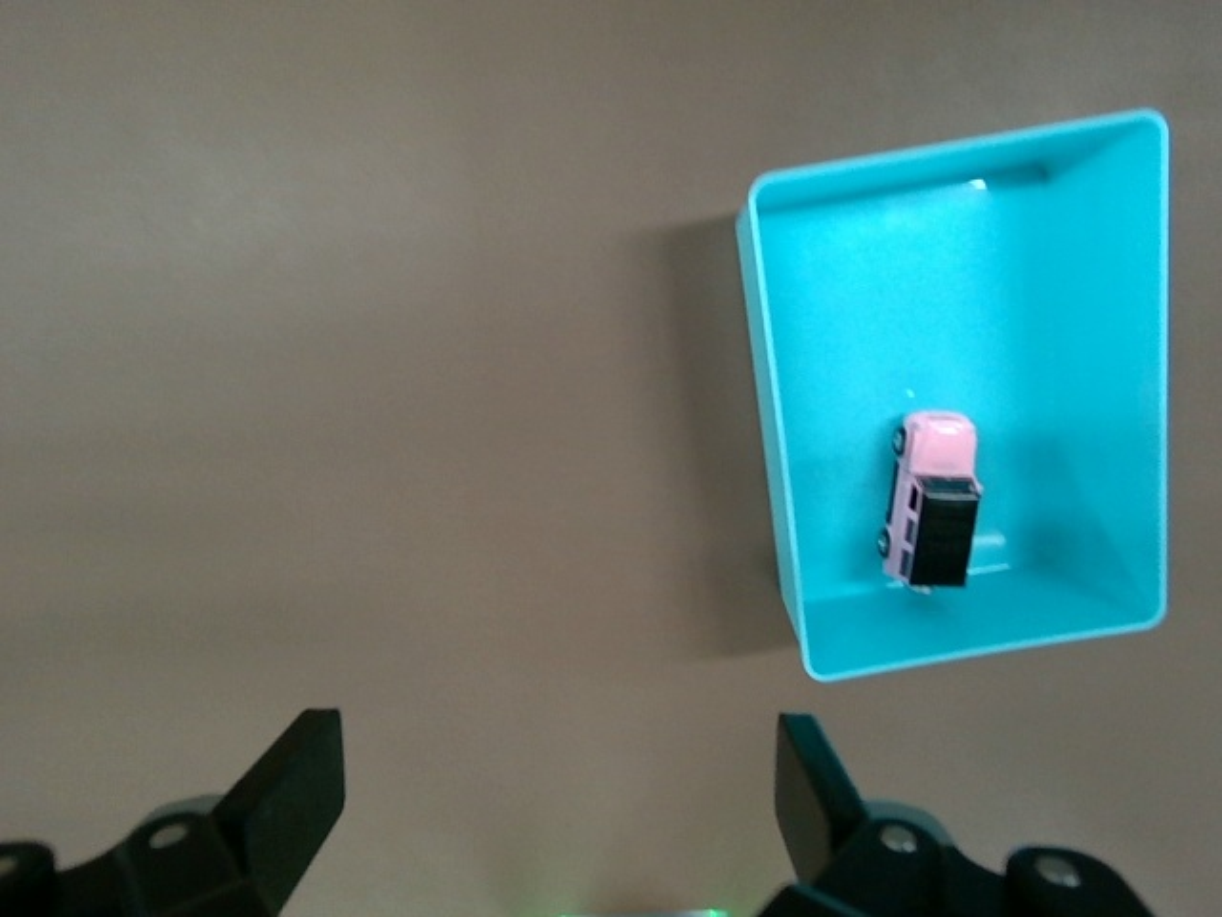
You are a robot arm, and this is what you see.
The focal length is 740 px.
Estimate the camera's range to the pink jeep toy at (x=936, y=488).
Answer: 52.2 cm
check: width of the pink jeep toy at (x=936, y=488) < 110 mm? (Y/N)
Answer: Y
